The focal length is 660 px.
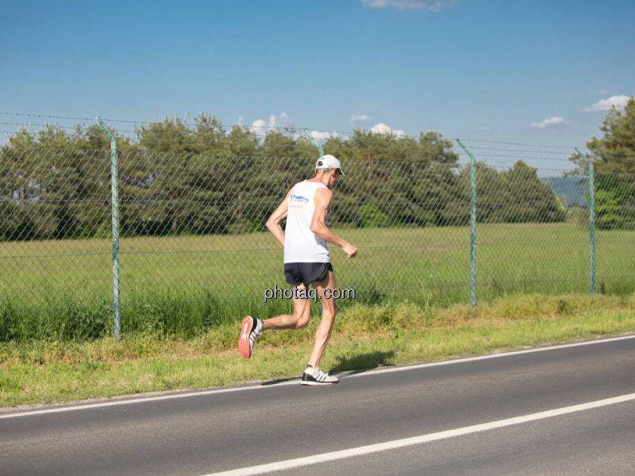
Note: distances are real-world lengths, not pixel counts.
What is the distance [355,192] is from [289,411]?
18.4ft

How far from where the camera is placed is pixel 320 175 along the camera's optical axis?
20.4 feet

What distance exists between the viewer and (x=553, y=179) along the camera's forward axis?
11.9 metres

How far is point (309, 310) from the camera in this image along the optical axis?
6375mm

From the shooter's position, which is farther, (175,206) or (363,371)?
(175,206)

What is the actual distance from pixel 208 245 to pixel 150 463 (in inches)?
212

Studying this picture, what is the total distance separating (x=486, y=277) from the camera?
42.3 ft

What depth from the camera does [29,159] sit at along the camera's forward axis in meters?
8.18

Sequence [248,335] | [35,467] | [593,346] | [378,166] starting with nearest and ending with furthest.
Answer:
[35,467] → [248,335] → [593,346] → [378,166]

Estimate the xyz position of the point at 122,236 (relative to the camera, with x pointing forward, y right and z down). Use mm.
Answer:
(9186, -2705, -19)

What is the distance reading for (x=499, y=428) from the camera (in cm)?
482

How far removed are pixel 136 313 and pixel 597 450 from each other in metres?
5.79

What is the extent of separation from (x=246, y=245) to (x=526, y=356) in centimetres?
420

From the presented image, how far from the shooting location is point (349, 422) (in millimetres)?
5024

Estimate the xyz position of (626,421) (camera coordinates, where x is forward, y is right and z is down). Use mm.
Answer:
(4939, 2300, 1365)

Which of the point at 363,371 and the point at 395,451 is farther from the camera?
the point at 363,371

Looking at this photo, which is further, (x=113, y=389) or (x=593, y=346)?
(x=593, y=346)

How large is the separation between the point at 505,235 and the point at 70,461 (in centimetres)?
963

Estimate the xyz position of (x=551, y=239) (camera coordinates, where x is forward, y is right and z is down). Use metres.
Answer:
(13.33, 4.71, 0.03)

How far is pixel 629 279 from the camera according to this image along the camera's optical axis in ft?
41.9

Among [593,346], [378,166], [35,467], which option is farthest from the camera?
[378,166]

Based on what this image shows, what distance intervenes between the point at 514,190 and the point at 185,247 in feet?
20.2

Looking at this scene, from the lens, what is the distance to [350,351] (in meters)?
7.76
